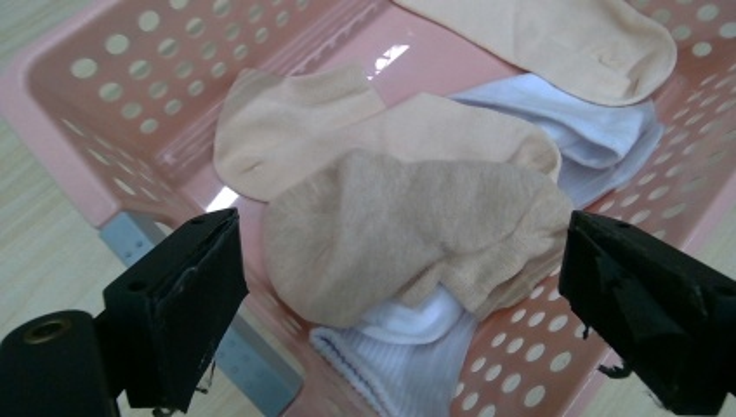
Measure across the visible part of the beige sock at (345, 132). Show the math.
Actual size: about 16.6 cm
Edges: (215, 137), (534, 126)
Size in the image = sqrt((534 - 215)^2 + (137 - 126)^2) = 319 px
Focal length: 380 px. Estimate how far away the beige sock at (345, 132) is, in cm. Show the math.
Depth = focal length * actual size / size in the image = 380 * 16.6 / 319 = 19.8 cm
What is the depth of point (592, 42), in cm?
23.6
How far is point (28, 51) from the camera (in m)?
0.13
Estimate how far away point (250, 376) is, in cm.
11.1
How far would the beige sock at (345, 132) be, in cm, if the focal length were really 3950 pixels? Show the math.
Depth = focal length * actual size / size in the image = 3950 * 16.6 / 319 = 205.5 cm
